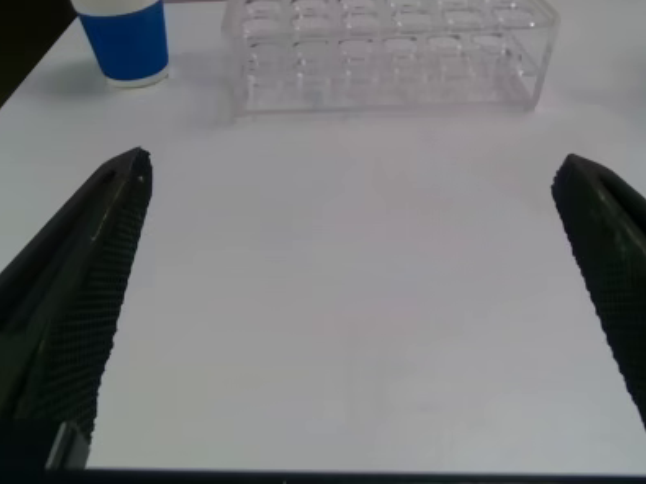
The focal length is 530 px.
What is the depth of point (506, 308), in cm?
27.3
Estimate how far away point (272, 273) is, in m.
0.296
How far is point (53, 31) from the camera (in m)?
2.427
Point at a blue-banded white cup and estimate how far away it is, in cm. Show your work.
Location: (118, 8)
Endpoints: (84, 26), (164, 20)
Apparent span = sqrt((164 - 84)^2 + (26 - 20)^2) = 80 px
Actual span: about 6.3 cm
Distance from the camera = focal length * actual span / apparent span = 530 * 6.3 / 80 = 41.7 cm
